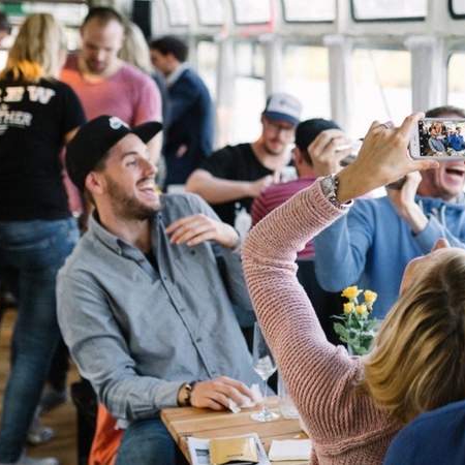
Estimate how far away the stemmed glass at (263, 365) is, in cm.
263.3
